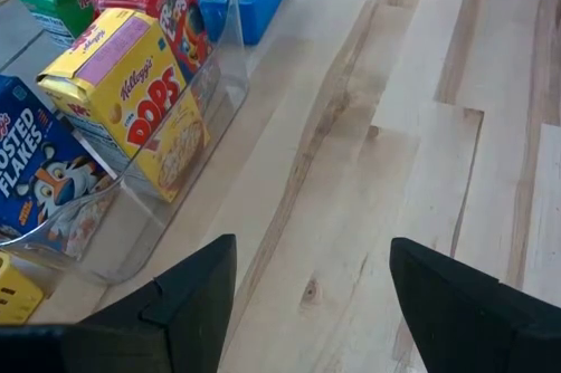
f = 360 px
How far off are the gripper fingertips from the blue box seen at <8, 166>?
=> 20.4 centimeters
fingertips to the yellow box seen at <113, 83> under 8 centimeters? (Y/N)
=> N
